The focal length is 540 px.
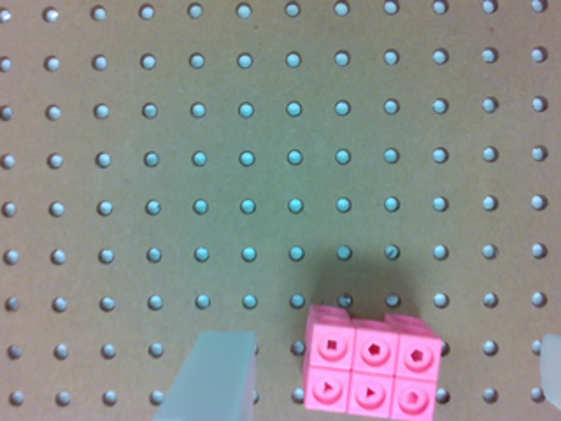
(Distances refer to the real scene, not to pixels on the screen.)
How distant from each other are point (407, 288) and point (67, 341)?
18.3 cm

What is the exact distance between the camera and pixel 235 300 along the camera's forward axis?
0.939 feet

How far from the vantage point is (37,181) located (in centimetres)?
28.7

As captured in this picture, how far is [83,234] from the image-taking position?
0.941 feet

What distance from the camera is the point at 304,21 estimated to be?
0.280m

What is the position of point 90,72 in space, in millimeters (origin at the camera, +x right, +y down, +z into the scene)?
(-100, -71, 284)

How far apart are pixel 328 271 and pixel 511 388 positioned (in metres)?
0.114

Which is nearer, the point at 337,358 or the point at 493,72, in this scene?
the point at 337,358

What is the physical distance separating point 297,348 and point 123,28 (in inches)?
7.52

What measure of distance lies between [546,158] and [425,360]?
0.123 metres

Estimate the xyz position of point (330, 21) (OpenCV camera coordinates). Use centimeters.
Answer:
(2.5, -9.7, 28.0)

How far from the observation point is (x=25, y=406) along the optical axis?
29.0 cm

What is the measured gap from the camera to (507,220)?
282 millimetres

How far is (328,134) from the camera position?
0.924 ft

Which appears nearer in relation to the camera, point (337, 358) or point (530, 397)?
point (337, 358)

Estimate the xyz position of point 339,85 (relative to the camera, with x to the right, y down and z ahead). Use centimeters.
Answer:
(3.0, -6.5, 28.1)

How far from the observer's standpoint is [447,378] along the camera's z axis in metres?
0.286

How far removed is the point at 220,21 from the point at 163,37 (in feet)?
0.100

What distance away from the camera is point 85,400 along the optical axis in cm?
29.0

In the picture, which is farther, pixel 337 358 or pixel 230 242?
pixel 230 242

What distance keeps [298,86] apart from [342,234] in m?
0.081
